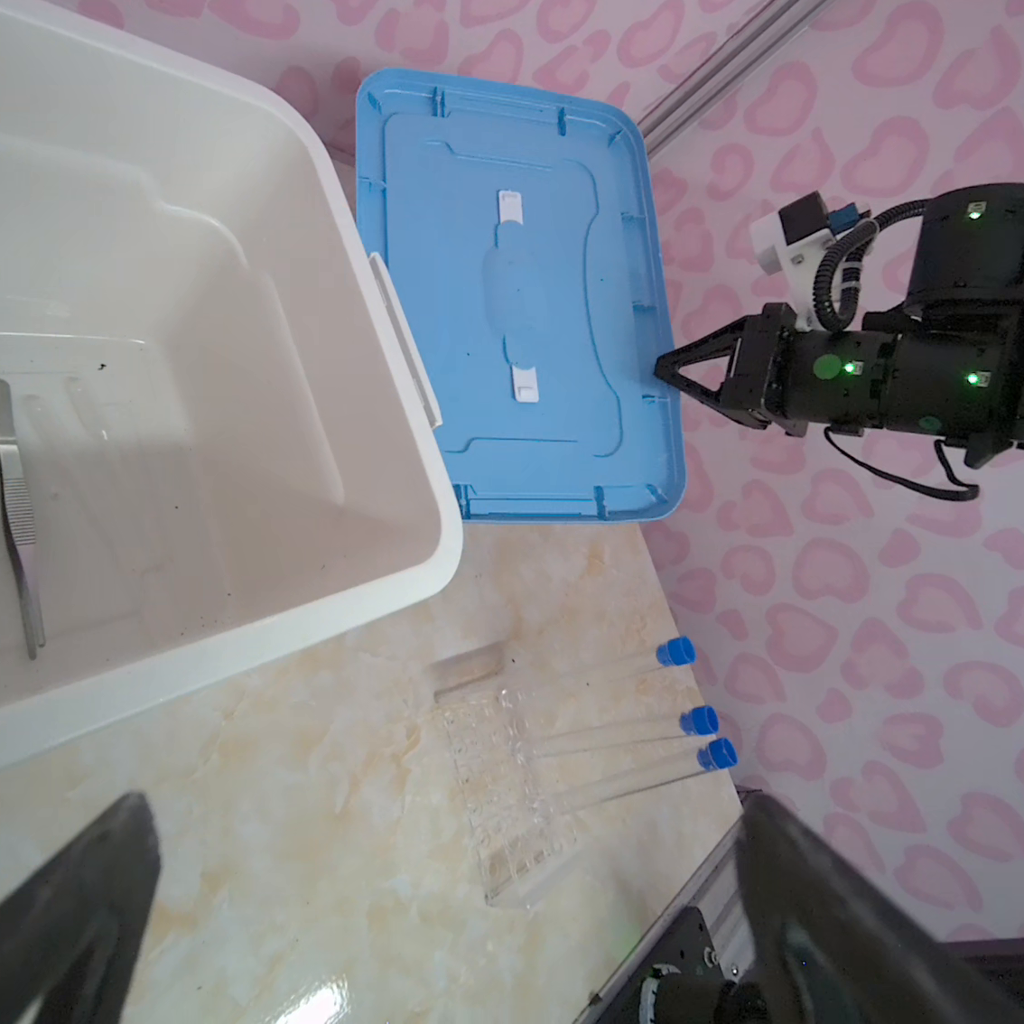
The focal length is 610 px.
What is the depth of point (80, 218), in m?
0.293
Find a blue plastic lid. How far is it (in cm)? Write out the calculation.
Location: (507, 205)
Edge pixels: (487, 82), (548, 519)
Apparent size = √((548 - 487)² + (519 - 82)²) = 441 px
Actual size ≈ 34.1 cm
Depth = focal length × actual size / apparent size = 610 × 34.1 / 441 = 47.2 cm
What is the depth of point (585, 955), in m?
0.451
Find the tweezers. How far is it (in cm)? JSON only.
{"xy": [14, 491], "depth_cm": 30.8}
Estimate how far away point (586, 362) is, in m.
0.472
